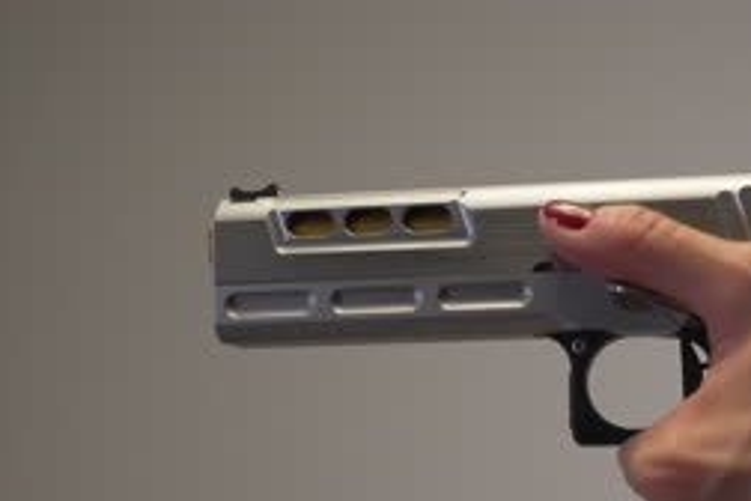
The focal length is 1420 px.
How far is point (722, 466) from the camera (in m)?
0.293
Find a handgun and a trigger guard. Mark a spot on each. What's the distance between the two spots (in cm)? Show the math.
Handgun: pixel (585, 314), depth ≈ 37.0 cm
Trigger guard: pixel (582, 374), depth ≈ 37.8 cm
Difference across the image ≈ 1.5 cm
Depth difference = 37.8 − 37.0 = 0.8 cm
Straight-line distance = √(difference across the image² + depth difference²) = √(1.5² + 0.8²) = 1.7 cm
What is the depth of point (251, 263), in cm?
37.9
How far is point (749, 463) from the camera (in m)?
0.288
